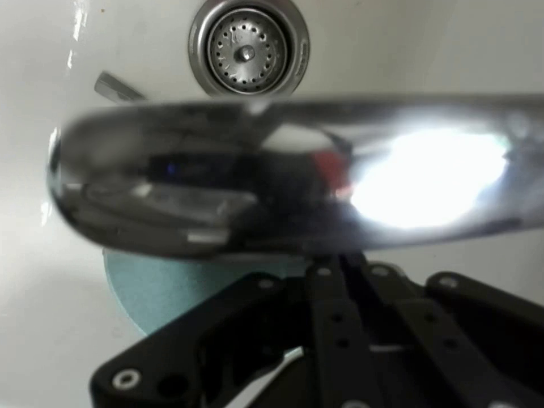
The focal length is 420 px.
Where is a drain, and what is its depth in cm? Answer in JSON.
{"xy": [250, 37], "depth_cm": 40.7}
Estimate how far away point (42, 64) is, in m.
0.387
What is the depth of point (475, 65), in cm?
38.4
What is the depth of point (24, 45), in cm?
38.1
